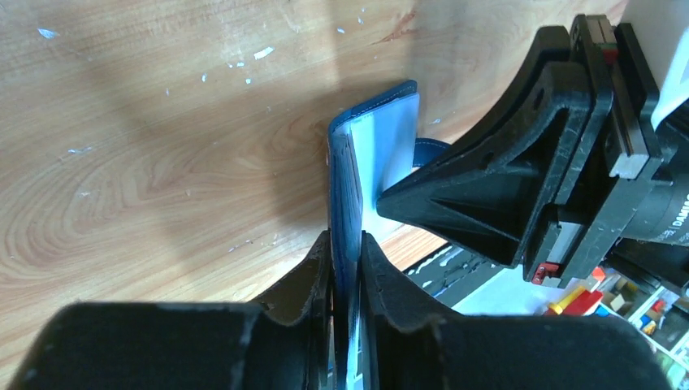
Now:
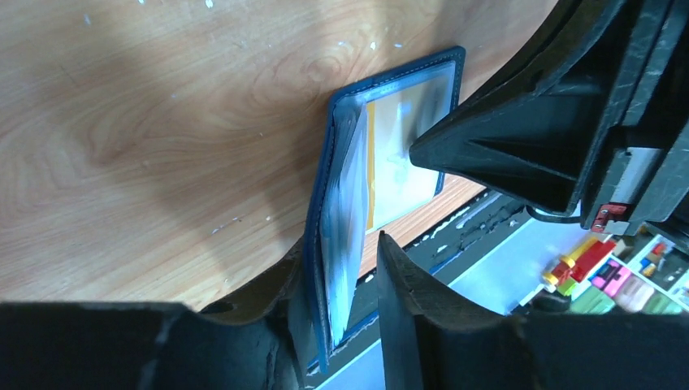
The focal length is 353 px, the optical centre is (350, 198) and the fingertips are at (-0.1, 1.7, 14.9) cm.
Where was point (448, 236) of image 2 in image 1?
[433, 273]
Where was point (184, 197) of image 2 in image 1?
[213, 219]
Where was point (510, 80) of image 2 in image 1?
[466, 154]
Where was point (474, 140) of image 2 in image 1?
[434, 200]
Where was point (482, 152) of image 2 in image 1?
[441, 210]
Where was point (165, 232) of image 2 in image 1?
[194, 247]
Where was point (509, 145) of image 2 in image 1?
[465, 206]
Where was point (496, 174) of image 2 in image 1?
[453, 228]
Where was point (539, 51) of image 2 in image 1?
[489, 133]
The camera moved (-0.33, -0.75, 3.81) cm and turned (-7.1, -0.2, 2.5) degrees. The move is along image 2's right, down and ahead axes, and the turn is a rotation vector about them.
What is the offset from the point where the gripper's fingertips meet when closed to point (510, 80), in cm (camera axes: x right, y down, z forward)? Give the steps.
In image 1: (466, 154)
Lens distortion: small
Corrected for the turn = (466, 154) rotated by (7.1, 0.2, -2.5) degrees = (467, 103)
Disparity in x = 467 - 510 = -43 px
Pixels from centre = 467 - 350 = 117 px
Depth = (focal length · move right - pixels from centre · move ahead) / disparity = (353 · (-0.33) - 117 · 3.81) / (-43) = (-116.49 - 445.77) / (-43) = -562.26 / (-43) = 13.1 cm
Right of the camera = (x - centre x) · depth / focal length = (510 - 350) · 13.1 / 353 = 5.9 cm
Down from the camera = (y - centre y) · depth / focal length = (80 - 198) · 13.1 / 353 = -4.4 cm
From the fingertips = (right, down, depth) - fingertips = (5.9, -4.4, 13.1) - (-0.1, 1.7, 14.9) = (6.0, -6.1, -1.8) cm
Between the fingers? no
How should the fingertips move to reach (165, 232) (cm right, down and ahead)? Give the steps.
In image 1: (194, 247)
Lens distortion: small
Corrected for the turn = (194, 247) rotated by (7.1, 0.2, -2.5) degrees = (198, 210)
Disparity in x = 198 - 165 = 33 px
Pixels from centre = 198 - 350 = -152 px
Depth = (focal length · move right - pixels from centre · move ahead) / disparity = (353 · (-0.33) - (-152) · 3.81) / 33 = (-116.49 - (-579.12)) / 33 = 462.63 / 33 = 14.0 cm
Right of the camera = (x - centre x) · depth / focal length = (165 - 350) · 14.0 / 353 = -7.3 cm
Down from the camera = (y - centre y) · depth / focal length = (232 - 198) · 14.0 / 353 = 1.3 cm
From the fingertips = (right, down, depth) - fingertips = (-7.3, 1.3, 14.0) - (-0.1, 1.7, 14.9) = (-7.2, -0.4, -0.9) cm
Between the fingers? no
